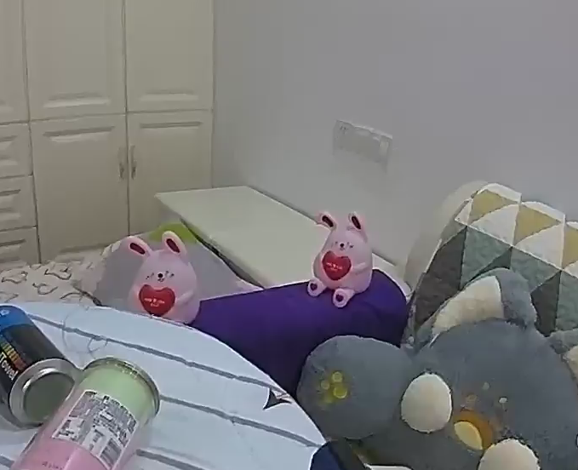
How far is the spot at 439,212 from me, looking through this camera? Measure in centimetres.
I'd estimate 105.5cm.
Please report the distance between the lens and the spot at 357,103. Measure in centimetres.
I'd say 147.1cm.
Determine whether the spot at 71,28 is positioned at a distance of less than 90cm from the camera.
no
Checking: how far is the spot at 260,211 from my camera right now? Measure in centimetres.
The camera is 176.9cm from the spot at 260,211.
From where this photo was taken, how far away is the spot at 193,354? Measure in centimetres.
48.9cm or so.
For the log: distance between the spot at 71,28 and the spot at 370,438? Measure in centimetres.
Around 174.9cm, point to point.
